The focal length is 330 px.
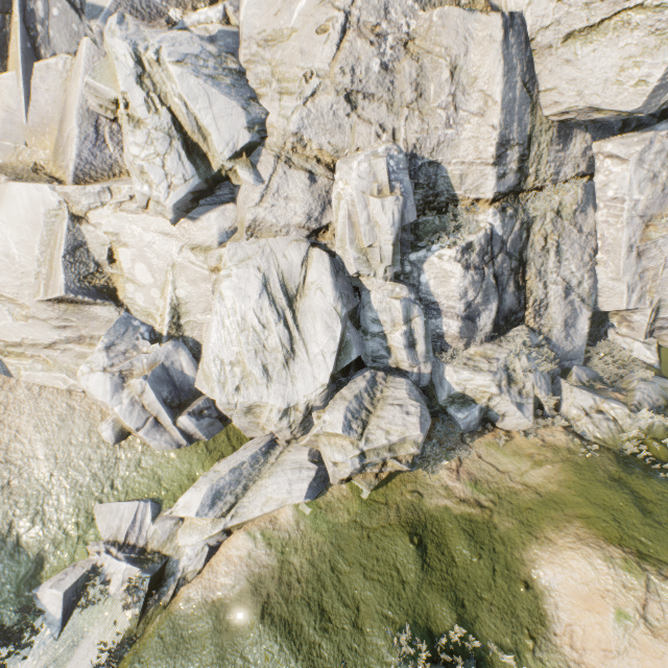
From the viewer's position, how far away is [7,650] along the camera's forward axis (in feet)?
29.3

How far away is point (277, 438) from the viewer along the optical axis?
11.9 m

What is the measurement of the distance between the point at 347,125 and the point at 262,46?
13.2ft

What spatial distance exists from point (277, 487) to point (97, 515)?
5.83 m

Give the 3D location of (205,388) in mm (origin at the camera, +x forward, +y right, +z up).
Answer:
(11836, -4568, -1942)

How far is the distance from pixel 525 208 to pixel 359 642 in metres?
14.1

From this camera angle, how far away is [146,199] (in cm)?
1145

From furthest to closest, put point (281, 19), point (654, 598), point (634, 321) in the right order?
1. point (634, 321)
2. point (281, 19)
3. point (654, 598)

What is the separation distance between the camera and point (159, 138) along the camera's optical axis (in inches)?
422

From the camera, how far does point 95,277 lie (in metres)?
12.0

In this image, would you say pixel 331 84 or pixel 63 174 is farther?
pixel 63 174

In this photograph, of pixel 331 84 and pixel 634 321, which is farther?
pixel 634 321

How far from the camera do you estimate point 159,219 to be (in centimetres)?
1179

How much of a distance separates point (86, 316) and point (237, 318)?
19.8ft

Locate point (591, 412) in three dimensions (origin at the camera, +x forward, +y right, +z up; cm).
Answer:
(1148, 884, -271)

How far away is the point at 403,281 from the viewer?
12.0 m

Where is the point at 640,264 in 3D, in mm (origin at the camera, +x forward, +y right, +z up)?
(12391, 11365, 2575)

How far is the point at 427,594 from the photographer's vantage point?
8688mm

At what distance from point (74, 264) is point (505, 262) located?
50.5 feet

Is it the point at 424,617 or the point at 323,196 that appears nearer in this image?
the point at 424,617

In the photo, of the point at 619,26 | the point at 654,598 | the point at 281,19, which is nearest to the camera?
the point at 654,598

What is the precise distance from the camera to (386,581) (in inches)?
351

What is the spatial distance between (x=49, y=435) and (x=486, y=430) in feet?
50.3
